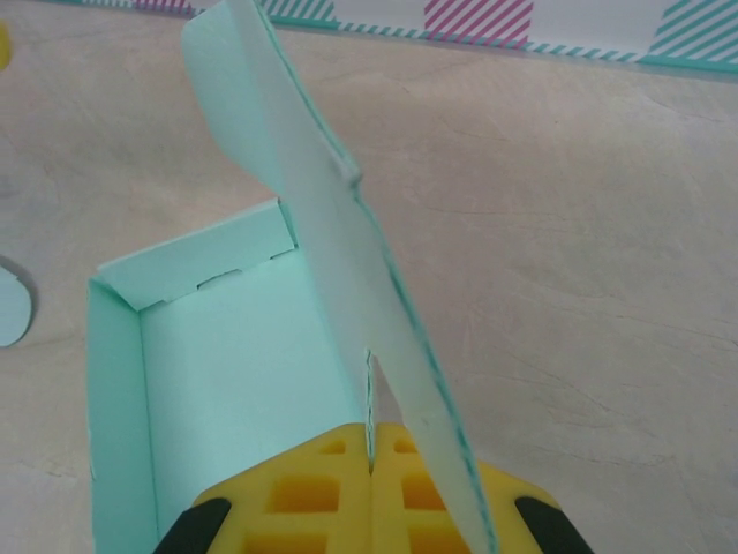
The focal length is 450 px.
### How far is the point at [465, 253] from where the picture was taken in centimeters? A rough figure will do.
25 centimeters

### How far apart, point to point, are the point at [465, 253] and the point at [68, 130] in centimeters? A rough figure will do.
34 centimeters

### Depth to the point at [659, 247], please. Report lengths in centimeters. A rough figure will do.
24 centimeters

